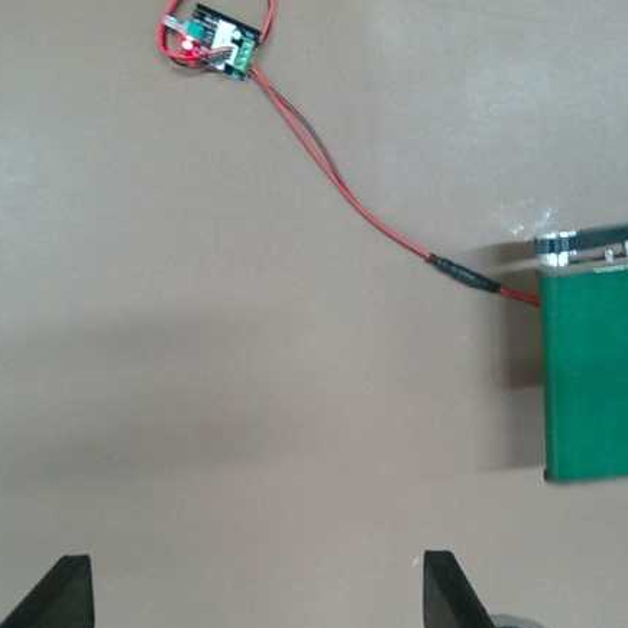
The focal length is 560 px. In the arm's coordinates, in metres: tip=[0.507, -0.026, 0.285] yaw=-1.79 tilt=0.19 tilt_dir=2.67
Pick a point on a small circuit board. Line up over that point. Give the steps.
Small circuit board: at (223, 35)
Where the gripper would land: (300, 333)
Offset right in the picture: about -0.049 m
Offset up in the picture: about 0.215 m
Picture right, in the arm's axes = (cos(yaw), sin(yaw)) = (cos(-1.79), sin(-1.79)) = (-0.217, -0.976)
Picture up, in the arm's axes = (-sin(yaw), cos(yaw)) = (0.976, -0.217)
Move = offset right * picture right + offset up * picture up = -0.049 * (-0.217, -0.976) + 0.215 * (0.976, -0.217) = (0.220, 0.001) m
New position = tip + move = (0.507, -0.026) + (0.220, 0.001) = (0.727, -0.025) m
Length of the move = sqrt(0.220^2 + 0.001^2) = 0.220 m
Already lined up (within 0.02 m)? 0.220 >= 0.02, so no
